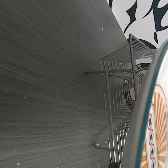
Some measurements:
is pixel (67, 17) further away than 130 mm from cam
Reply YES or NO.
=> YES
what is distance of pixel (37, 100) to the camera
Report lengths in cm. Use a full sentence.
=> The z-distance from the camera to pixel (37, 100) is 23.0 cm.
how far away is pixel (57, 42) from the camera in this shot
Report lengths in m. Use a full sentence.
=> The range from the camera to pixel (57, 42) is 0.273 m.
